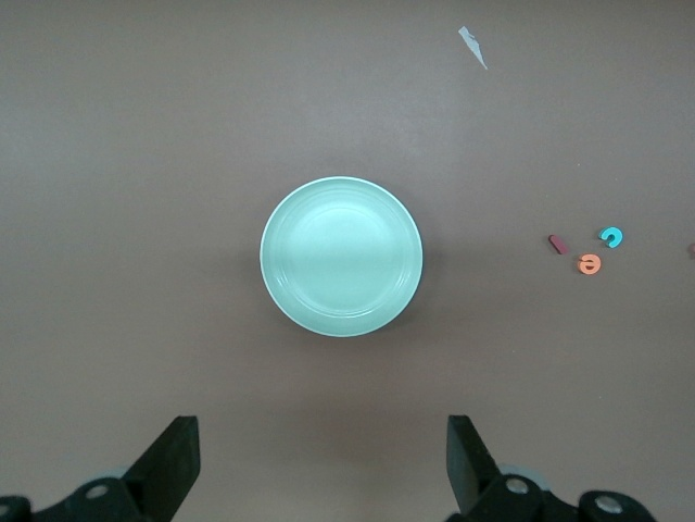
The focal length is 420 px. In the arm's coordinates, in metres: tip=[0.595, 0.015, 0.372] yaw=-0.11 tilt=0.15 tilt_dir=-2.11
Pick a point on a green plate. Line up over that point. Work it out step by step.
Green plate: at (341, 245)
Spot straight below the gripper: (361, 248)
Gap right in the picture ≈ -0.025 m
Gap up in the picture ≈ 0.004 m
Picture right, in the arm's axes = (cos(yaw), sin(yaw)) = (cos(-0.11), sin(-0.11)) = (0.994, -0.110)
Picture up, in the arm's axes = (-sin(yaw), cos(yaw)) = (0.110, 0.994)
Move = gap right × picture right + gap up × picture up = -0.025 × (0.994, -0.110) + 0.004 × (0.110, 0.994) = (-0.024, 0.007) m
Target = tip + move = (0.595, 0.015) + (-0.024, 0.007) = (0.571, 0.022) m
Length of the move = √((-0.024)² + 0.007²) = 0.025 m
Already lined up (within 0.02 m)? 0.025 ≥ 0.02, so no
